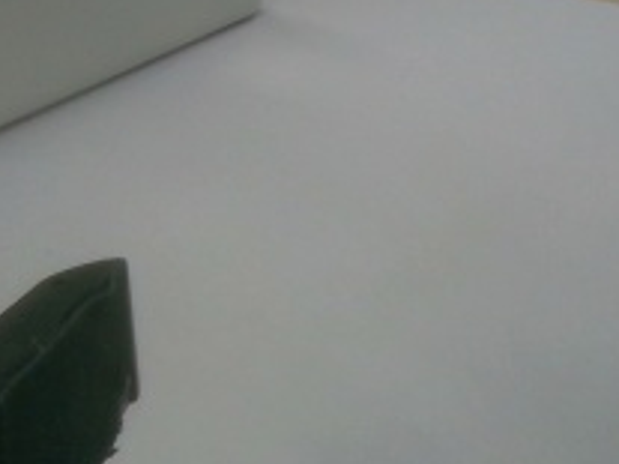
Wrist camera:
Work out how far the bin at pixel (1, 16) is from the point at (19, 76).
32 millimeters.
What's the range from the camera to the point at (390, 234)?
261 millimeters.
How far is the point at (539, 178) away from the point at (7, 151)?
269 millimeters.
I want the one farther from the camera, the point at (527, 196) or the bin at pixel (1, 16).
The bin at pixel (1, 16).
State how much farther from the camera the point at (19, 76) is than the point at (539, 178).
84 millimeters.
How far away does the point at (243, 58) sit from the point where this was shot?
403 millimeters.
